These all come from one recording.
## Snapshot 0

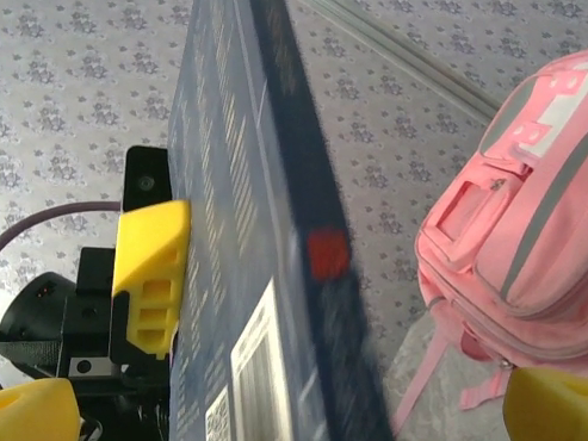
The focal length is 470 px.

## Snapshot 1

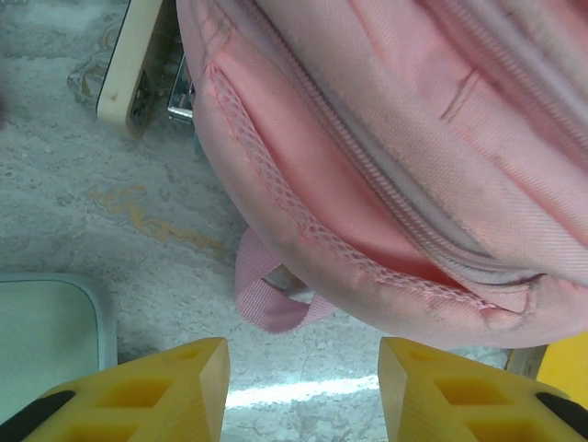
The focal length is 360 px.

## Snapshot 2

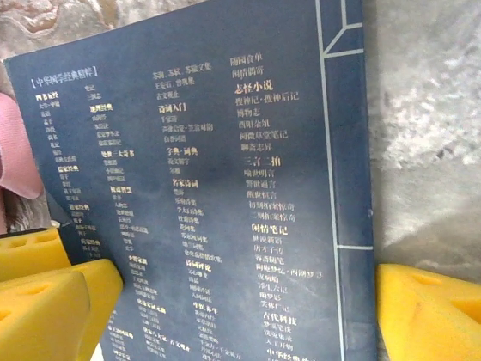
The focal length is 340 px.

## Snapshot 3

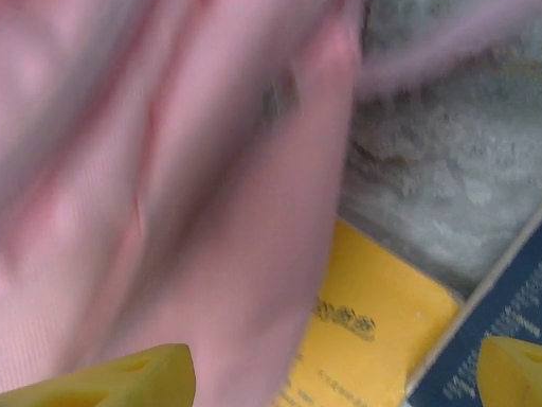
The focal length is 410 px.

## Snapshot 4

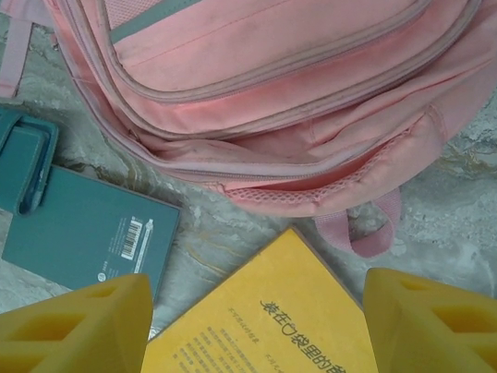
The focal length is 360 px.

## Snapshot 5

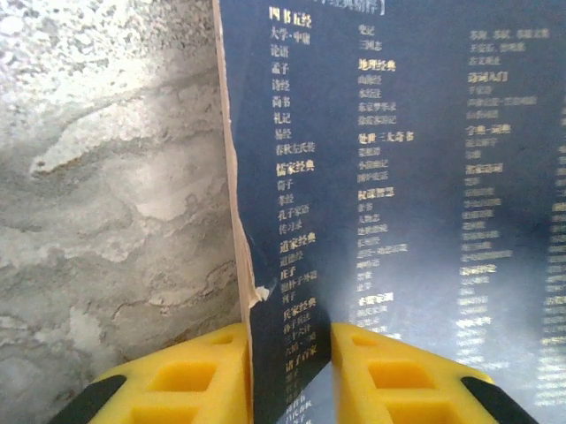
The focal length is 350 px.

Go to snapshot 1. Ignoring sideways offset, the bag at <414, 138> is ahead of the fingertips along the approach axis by 25 mm.
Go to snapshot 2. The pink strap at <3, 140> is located 151 mm from the end effector's fingertips.
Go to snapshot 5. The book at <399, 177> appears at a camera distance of 96 mm.
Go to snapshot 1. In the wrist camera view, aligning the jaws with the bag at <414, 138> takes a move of 28 mm to the right and 51 mm up.
